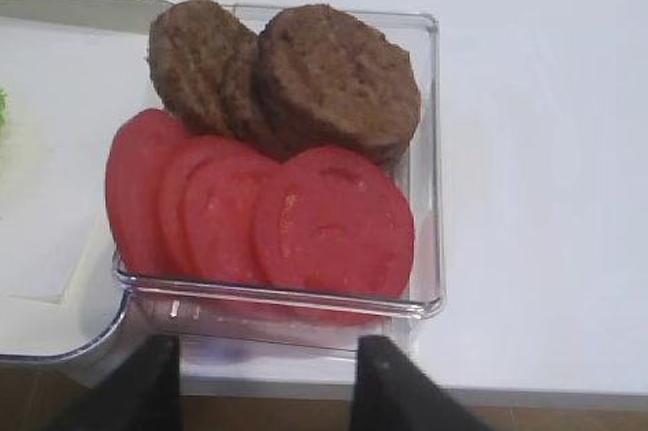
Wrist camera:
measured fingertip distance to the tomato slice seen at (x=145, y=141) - 0.19 m
